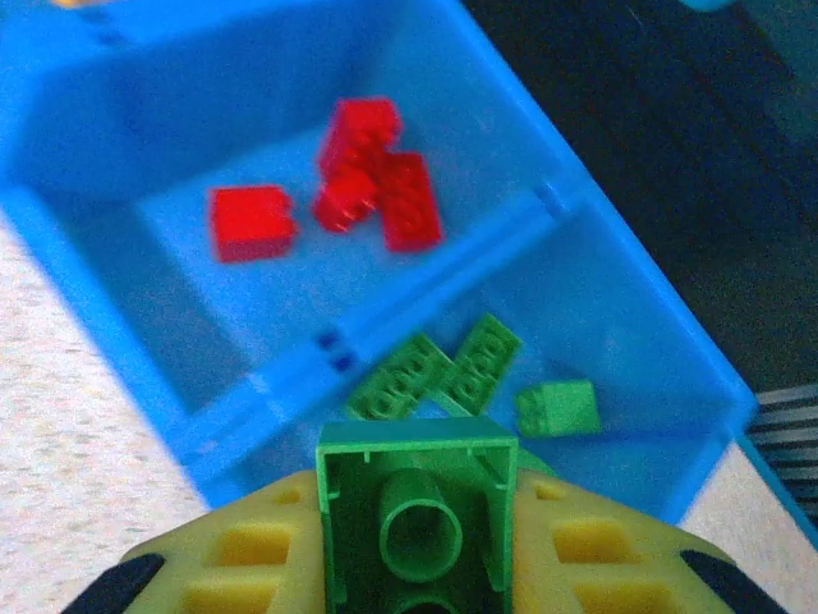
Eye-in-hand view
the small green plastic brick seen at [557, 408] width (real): 0.031m
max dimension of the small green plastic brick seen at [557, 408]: 0.049m
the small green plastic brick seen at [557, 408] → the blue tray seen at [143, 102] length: 0.272m
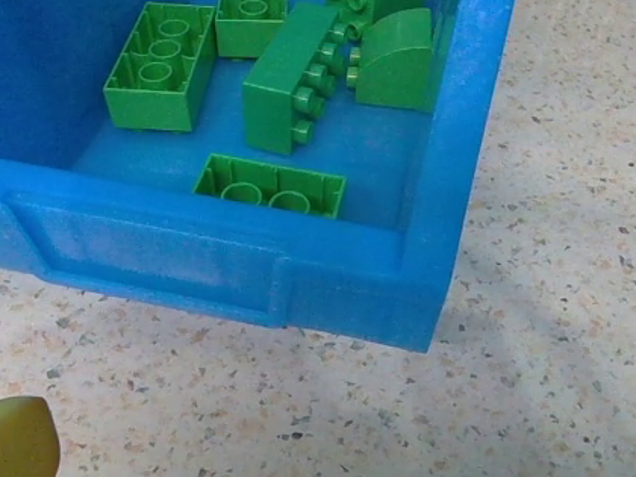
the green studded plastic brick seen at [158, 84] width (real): 0.036m
